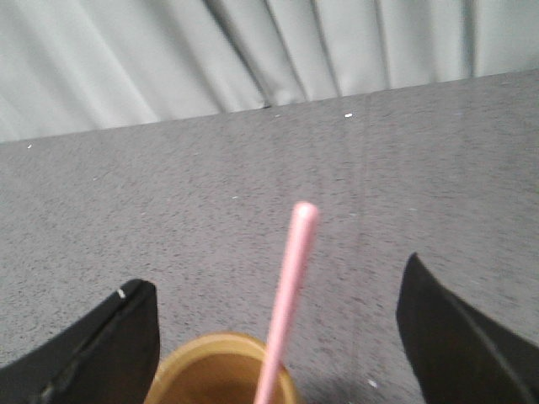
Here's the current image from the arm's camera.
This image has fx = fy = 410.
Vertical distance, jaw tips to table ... 0.223 meters
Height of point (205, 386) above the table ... 0.097 meters
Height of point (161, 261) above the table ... 0.000 meters
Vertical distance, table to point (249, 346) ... 0.125 meters
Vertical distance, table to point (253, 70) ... 0.065 meters
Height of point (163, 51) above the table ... 0.116 meters
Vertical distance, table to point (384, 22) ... 0.097 meters
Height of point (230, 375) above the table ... 0.097 meters
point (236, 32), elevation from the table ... 0.124 meters
